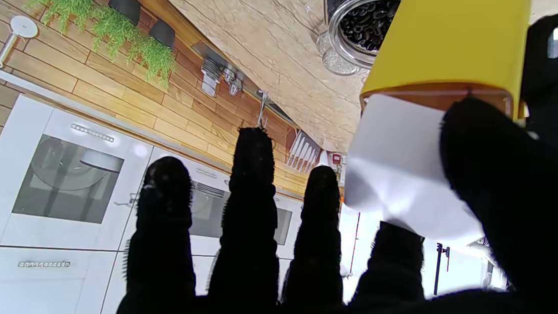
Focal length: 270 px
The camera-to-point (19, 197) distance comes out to 399 mm.
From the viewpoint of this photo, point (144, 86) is 555 mm away.
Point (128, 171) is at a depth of 530 mm.
